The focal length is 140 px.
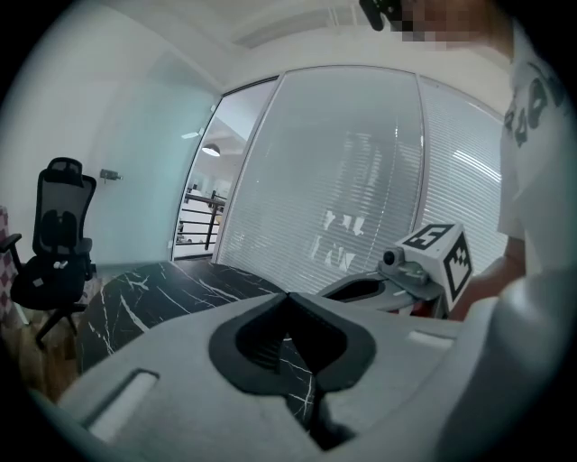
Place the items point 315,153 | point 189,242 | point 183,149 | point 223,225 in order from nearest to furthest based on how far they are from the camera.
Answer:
point 315,153 → point 223,225 → point 183,149 → point 189,242

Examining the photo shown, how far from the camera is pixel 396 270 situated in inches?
5.02

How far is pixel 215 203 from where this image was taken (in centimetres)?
214.6

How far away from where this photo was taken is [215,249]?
0.996 m

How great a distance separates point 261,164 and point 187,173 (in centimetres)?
118.6

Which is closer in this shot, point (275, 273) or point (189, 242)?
point (275, 273)

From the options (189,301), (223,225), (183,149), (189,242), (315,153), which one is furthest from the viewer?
(189,242)

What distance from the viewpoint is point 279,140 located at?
84.3 centimetres

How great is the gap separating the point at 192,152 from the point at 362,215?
6.223ft

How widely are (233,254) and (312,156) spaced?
82.7 cm

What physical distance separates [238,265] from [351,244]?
0.736m

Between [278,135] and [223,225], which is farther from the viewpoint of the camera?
[223,225]

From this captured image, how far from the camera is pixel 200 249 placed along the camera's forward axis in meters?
2.149

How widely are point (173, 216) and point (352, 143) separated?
1.936 metres

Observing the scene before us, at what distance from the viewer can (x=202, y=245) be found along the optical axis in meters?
2.188

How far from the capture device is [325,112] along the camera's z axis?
2.345 feet

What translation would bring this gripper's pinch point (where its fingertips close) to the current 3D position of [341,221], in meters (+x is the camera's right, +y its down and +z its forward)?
(0.266, -0.081, 0.547)

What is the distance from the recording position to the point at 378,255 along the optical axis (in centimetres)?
57.2

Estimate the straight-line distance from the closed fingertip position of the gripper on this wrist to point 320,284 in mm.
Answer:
642

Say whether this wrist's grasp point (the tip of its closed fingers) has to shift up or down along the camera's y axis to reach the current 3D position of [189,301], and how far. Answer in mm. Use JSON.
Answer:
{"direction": "down", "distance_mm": 214}

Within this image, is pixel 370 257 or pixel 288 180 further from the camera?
pixel 288 180

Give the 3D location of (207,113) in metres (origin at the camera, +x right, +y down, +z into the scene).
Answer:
(-0.997, -1.442, 1.279)

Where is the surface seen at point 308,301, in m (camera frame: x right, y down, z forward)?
(0.016, 0.053, 0.089)

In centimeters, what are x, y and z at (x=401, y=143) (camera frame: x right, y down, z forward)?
(61.5, -44.6, 53.2)

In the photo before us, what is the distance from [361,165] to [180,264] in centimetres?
105.3

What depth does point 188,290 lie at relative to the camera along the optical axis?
0.442 m

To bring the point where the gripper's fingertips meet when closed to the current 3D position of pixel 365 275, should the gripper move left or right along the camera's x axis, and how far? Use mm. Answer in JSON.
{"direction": "right", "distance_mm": 98}
